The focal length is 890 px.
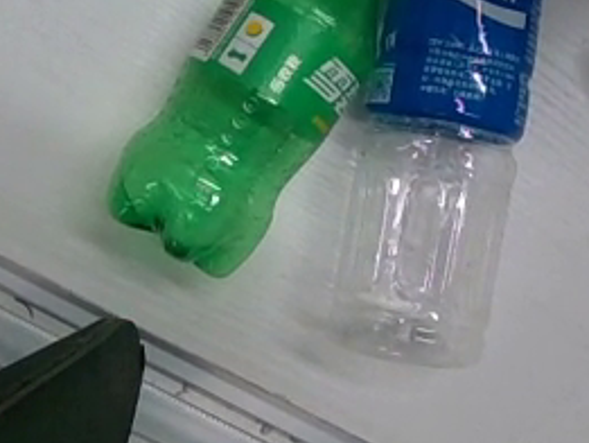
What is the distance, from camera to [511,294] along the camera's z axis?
1.331 feet

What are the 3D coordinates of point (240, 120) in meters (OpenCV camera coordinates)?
(-0.019, -0.036, 0.328)

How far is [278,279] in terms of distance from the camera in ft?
1.277

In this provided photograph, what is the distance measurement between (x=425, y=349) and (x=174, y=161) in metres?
0.146

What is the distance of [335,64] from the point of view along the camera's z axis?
33.0 cm

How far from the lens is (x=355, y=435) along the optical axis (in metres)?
0.399

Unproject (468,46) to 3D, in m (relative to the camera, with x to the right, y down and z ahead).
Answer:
(0.066, -0.066, 0.332)

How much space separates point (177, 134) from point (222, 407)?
0.128 meters

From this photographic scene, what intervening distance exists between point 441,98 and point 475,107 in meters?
0.013

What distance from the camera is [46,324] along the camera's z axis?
380 mm

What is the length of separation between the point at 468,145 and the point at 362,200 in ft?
0.201

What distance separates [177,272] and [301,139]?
87mm

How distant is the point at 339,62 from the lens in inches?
13.04

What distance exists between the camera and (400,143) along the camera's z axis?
1.172ft

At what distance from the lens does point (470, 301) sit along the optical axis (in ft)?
1.298

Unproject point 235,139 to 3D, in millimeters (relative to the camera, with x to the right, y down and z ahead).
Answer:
(-20, -30, 330)

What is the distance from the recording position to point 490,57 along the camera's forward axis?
33.3cm
